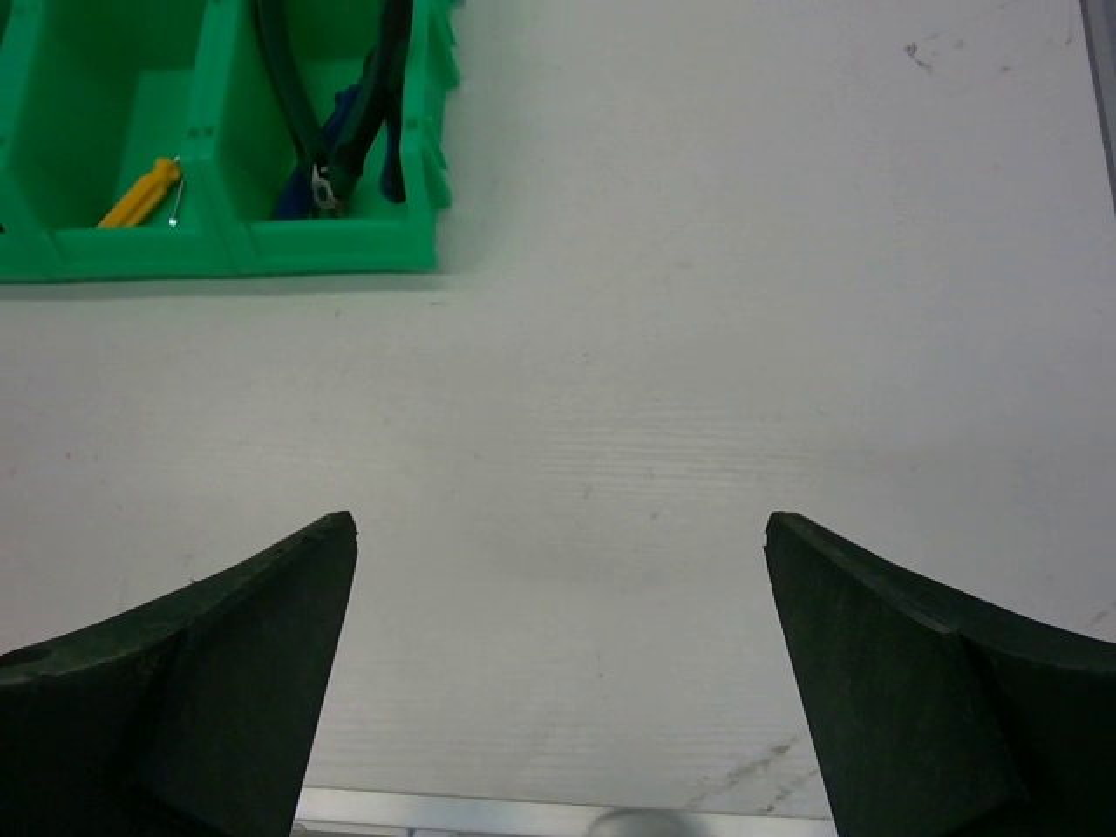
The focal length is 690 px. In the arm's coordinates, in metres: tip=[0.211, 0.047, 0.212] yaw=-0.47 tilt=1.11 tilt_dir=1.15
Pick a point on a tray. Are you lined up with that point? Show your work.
Tray: at (229, 250)
Where the gripper would land if lowered vertically: (603, 577)
Gap right in the image ≈ -0.209 m
Gap up in the image ≈ 0.183 m
Image right, in the arm's axes = (cos(yaw), sin(yaw)) = (cos(-0.47), sin(-0.47)) = (0.892, -0.453)
Image up, in the arm's axes = (-sin(yaw), cos(yaw)) = (0.453, 0.892)
Move = gap right · image right + gap up · image up = -0.209 · (0.892, -0.453) + 0.183 · (0.453, 0.892) = (-0.104, 0.258) m
New position = tip + move = (0.211, 0.047) + (-0.104, 0.258) = (0.107, 0.305) m
Length of the move = √((-0.104)² + 0.258²) = 0.278 m
Lined up (within 0.02 m)? 0.278 ≥ 0.02, so no
